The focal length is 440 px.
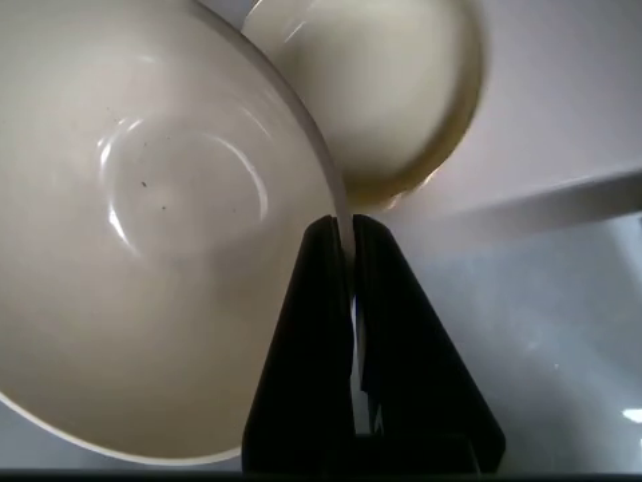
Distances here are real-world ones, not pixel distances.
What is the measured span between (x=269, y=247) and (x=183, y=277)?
0.049 metres

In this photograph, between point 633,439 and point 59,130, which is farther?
point 633,439

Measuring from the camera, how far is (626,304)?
505 mm

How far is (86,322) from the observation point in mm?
201

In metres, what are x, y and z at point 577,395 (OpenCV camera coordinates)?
(0.311, 0.188, 0.533)

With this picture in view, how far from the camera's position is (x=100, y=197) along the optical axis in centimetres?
20.2

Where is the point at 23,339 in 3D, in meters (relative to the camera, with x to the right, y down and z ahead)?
(-0.130, 0.043, 0.188)

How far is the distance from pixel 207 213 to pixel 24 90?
0.083 m

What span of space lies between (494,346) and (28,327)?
1.673 feet

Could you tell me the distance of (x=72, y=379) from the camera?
0.190 metres

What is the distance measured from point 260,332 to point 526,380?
0.479 m

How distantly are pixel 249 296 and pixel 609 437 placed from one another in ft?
1.788

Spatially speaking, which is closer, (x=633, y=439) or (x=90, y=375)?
(x=90, y=375)

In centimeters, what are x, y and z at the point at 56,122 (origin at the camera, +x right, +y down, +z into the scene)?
(-11.0, -4.9, 17.8)

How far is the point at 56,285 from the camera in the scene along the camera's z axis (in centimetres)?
19.9

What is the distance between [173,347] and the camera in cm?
19.9

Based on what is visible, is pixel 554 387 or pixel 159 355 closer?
pixel 159 355

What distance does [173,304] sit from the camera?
205mm

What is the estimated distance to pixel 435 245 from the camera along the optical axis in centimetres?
44.8

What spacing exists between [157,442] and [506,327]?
0.475 m

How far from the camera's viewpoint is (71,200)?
0.644ft
